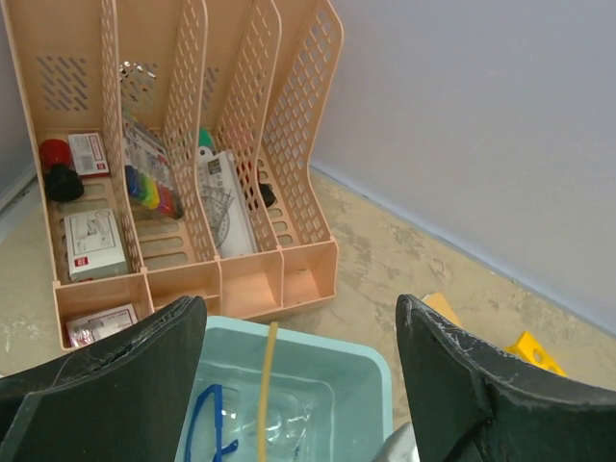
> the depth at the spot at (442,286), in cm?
71.3 cm
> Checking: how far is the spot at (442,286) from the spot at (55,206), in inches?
23.4 in
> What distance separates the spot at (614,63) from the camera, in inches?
18.8 in
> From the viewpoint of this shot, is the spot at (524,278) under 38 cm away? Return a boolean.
false
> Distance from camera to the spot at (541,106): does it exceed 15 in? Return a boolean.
true
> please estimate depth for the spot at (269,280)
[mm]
553 mm
